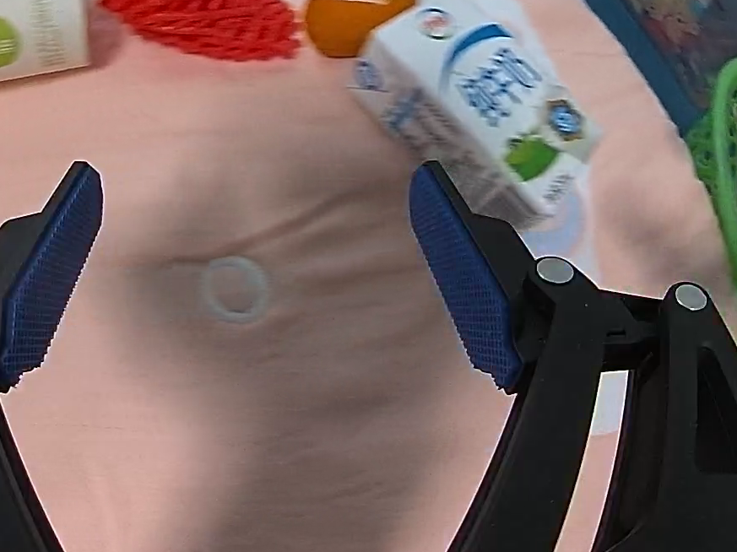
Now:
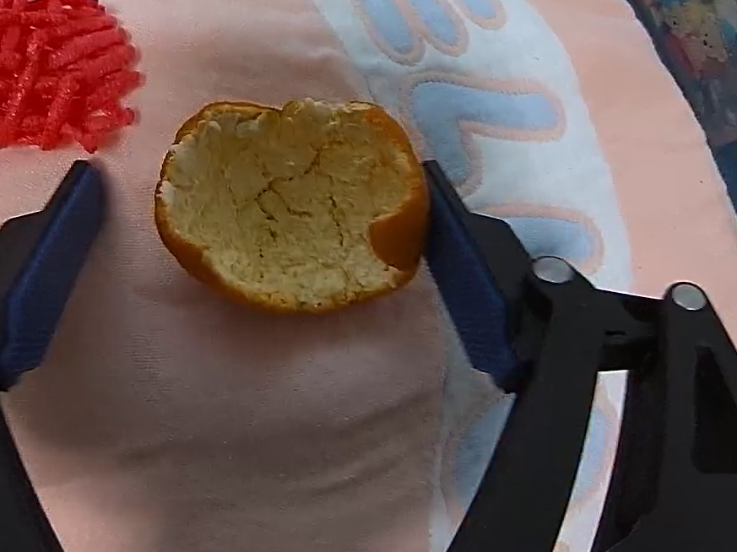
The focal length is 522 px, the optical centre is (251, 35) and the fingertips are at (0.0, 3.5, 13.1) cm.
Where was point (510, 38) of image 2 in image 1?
[487, 0]
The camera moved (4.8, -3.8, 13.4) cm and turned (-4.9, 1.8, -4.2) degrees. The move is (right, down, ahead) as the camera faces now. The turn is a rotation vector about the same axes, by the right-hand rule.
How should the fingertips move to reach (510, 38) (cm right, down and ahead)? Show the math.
Same point in image 1: (487, 0)
Lens distortion: large, but it has little effect on this depth
Corrected for the turn = (487, 0) rotated by (4.9, -1.8, 4.2) degrees = (473, -28)
Disparity in y = -28 - 38 = -66 px
Pixels from centre = -28 - 35 = -63 px
Depth = (focal length * move down - pixels from centre * move ahead) / disparity = (522 * (-3.8) - (-63) * 13.4) / (-66) = (-1983.6 - (-844.2)) / (-66) = -1139.4 / (-66) = 17.3 cm
Right of the camera: about 9.4 cm
Down from the camera: about 0.1 cm
From the fingertips = (right, down, depth) - fingertips = (9.4, 0.1, 17.3) - (0.0, 3.5, 13.1) = (9.4, -3.4, 4.2) cm
Is that point where the fingertips would close? no
